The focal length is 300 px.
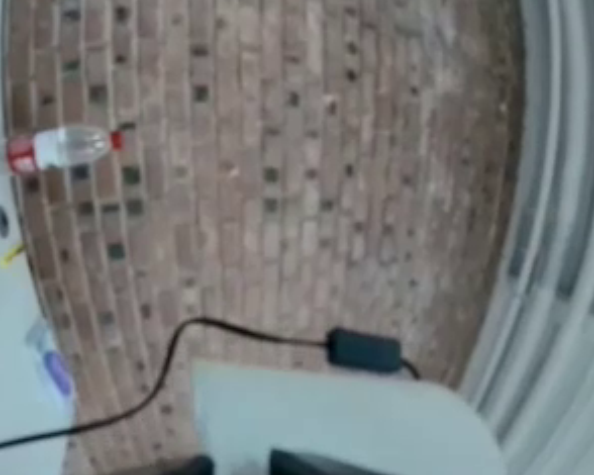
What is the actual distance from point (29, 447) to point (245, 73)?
887 mm

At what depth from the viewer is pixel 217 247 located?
2.521 ft

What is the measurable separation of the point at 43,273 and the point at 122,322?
238 millimetres

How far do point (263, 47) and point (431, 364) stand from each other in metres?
1.408

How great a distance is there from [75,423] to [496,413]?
1.838m

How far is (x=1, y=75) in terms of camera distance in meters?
0.457

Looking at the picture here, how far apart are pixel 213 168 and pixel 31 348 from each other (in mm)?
556

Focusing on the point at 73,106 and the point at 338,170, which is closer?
the point at 73,106

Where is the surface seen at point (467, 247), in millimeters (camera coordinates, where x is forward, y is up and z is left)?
(1227, -21, -705)

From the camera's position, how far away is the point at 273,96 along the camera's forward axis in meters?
0.754

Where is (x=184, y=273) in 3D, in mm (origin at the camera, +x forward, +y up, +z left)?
(742, -88, 286)

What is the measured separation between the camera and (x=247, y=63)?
709mm

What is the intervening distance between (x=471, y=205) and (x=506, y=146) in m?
0.320

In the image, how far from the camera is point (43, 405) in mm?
380

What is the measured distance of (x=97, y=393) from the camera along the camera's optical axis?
2.228 feet

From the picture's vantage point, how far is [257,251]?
82.1 cm

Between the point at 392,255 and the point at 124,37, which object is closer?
the point at 124,37

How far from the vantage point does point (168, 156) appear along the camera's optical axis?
671mm

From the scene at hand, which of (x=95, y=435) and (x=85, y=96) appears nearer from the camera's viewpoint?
(x=85, y=96)

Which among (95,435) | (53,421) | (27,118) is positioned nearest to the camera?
(53,421)

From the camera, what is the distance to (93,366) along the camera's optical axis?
66.4 centimetres

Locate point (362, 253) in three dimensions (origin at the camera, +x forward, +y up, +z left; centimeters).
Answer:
(98.1, -4.8, -20.9)

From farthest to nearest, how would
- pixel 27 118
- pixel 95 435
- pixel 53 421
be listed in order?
pixel 95 435 → pixel 27 118 → pixel 53 421
